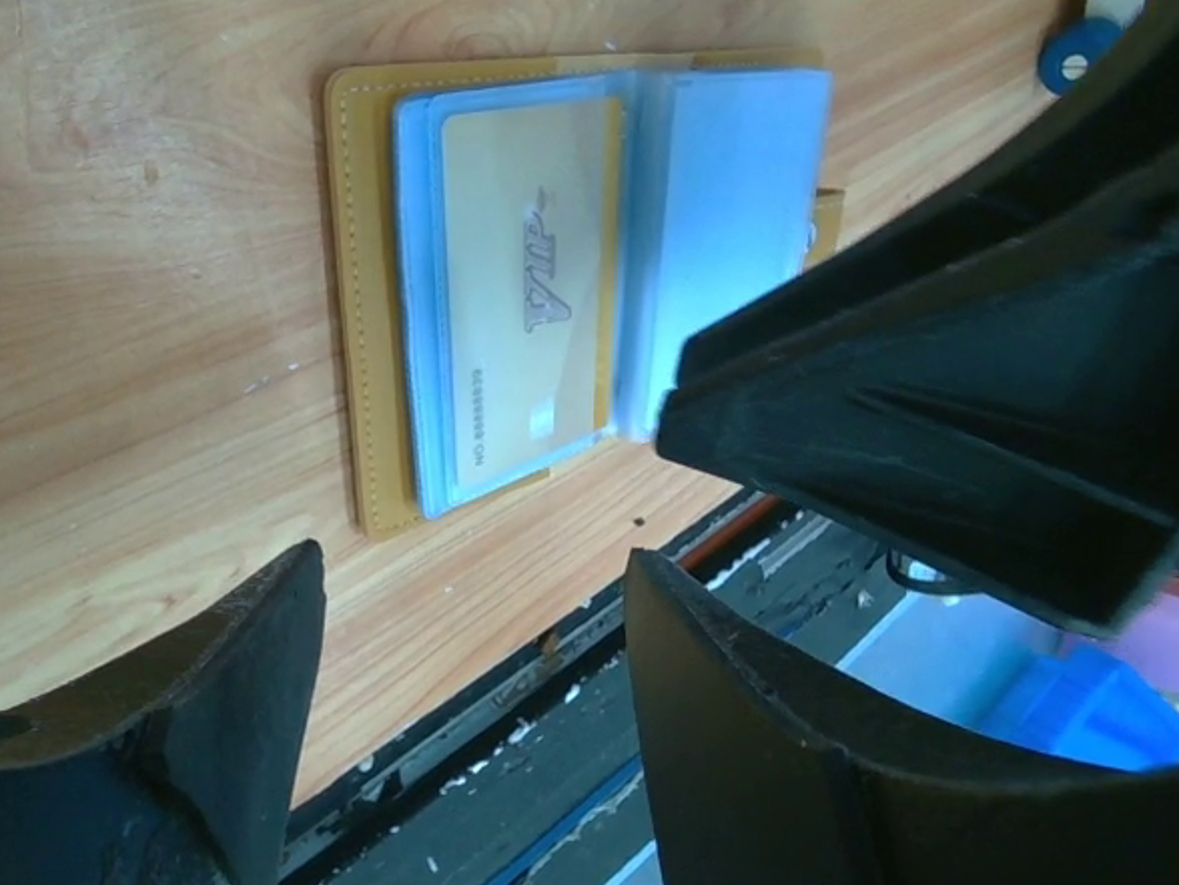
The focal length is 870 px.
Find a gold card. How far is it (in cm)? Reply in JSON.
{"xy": [532, 153], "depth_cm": 18.9}
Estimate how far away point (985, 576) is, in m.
0.145
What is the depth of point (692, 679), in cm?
10.2
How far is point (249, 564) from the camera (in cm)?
19.2
